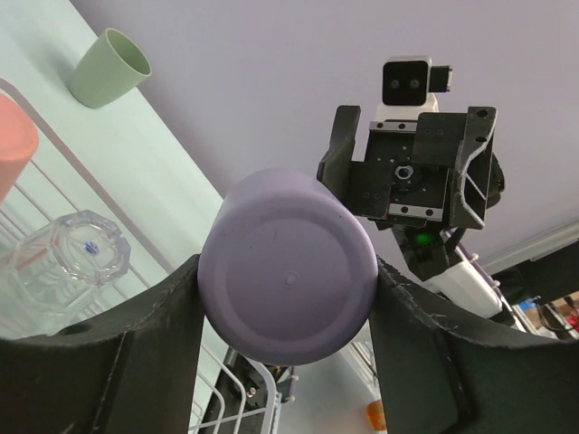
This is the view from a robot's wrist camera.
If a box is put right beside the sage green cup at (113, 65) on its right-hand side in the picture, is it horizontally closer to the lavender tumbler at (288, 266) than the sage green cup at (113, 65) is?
yes

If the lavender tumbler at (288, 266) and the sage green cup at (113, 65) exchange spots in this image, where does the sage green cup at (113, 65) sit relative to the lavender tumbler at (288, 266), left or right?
right

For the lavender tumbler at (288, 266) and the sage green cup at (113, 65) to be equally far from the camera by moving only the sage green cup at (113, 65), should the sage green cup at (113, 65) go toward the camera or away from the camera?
toward the camera

